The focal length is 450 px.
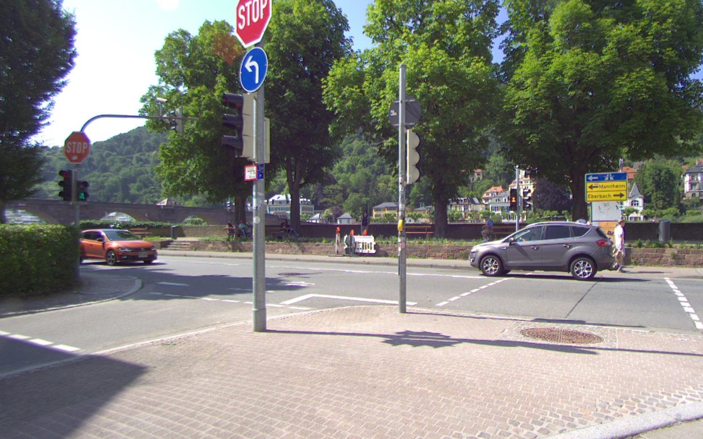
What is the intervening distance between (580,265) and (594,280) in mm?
1254

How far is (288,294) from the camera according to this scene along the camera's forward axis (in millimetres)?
10130

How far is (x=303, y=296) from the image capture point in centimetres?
971

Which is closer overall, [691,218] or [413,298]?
[413,298]

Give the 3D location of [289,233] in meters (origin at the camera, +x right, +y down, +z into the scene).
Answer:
(-3.65, 0.80, 26.91)

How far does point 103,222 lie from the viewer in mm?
39547

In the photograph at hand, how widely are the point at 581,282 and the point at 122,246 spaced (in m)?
17.2

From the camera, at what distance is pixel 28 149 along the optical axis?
572 inches

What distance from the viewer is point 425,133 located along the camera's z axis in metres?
21.6

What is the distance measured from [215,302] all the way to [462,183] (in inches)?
821

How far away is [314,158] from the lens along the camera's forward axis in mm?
32131

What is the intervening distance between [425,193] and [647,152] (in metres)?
12.2

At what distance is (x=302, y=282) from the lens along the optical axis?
1194cm

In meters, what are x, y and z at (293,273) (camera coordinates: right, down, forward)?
(-1.81, 1.64, 14.27)

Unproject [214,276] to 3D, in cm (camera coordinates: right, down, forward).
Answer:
(-403, 162, 1359)

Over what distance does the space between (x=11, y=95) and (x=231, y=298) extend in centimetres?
1001

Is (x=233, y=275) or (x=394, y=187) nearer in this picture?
(x=394, y=187)

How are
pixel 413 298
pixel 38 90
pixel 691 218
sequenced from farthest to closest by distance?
1. pixel 691 218
2. pixel 38 90
3. pixel 413 298

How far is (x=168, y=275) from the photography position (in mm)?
13831

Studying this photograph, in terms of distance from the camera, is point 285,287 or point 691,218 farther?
point 691,218

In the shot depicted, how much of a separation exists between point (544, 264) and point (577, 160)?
12603mm

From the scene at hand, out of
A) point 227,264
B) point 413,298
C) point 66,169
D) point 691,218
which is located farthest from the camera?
point 691,218

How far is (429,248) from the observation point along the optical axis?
21497 mm
